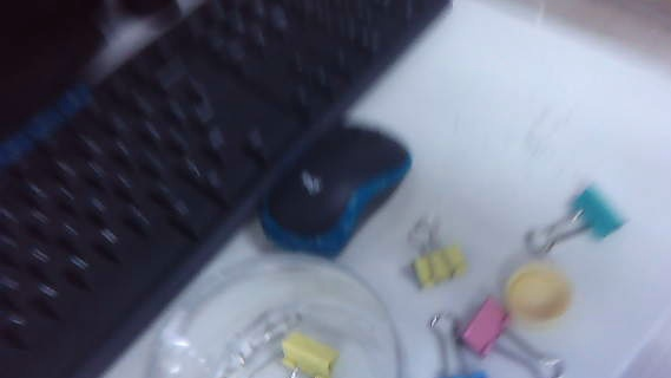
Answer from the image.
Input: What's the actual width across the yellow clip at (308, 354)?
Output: Measured across, the yellow clip at (308, 354) comes to 15 mm.
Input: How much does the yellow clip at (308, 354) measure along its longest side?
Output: The overall length of the yellow clip at (308, 354) works out to 27 mm.
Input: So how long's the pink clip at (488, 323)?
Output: Lengthwise, the pink clip at (488, 323) comes in at around 26 mm.
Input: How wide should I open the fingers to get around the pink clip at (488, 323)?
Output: From the image, the width of the pink clip at (488, 323) is estimated at 15 mm.
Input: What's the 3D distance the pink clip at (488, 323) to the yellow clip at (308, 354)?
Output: The real-world distance between the pink clip at (488, 323) and the yellow clip at (308, 354) is approximately 89 mm.
